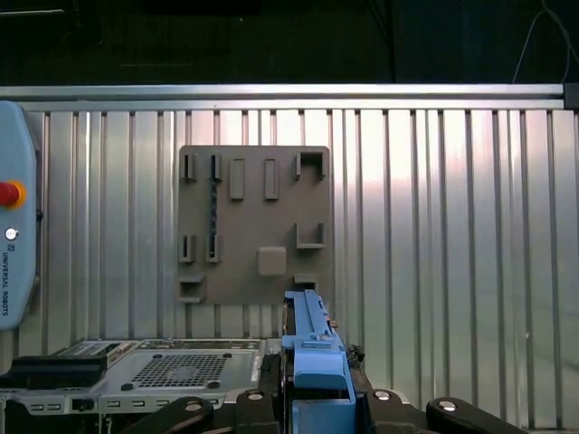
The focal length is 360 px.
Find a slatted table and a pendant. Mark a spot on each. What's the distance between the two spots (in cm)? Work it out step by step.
Slatted table: pixel (452, 226), depth ≈ 50.2 cm
Pendant: pixel (14, 245), depth ≈ 44.8 cm
Offset across the image ≈ 57.7 cm
Depth offset = 50.2 − 44.8 = 5.4 cm
Distance = √(offset across the image² + depth offset²) = √(57.7² + 5.4²) = 58.0 cm
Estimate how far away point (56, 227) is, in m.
0.493
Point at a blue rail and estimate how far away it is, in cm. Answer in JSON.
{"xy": [312, 348], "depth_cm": 14.4}
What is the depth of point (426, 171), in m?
0.504
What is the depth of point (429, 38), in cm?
132.9
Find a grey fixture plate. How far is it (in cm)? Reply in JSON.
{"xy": [253, 226], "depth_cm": 48.9}
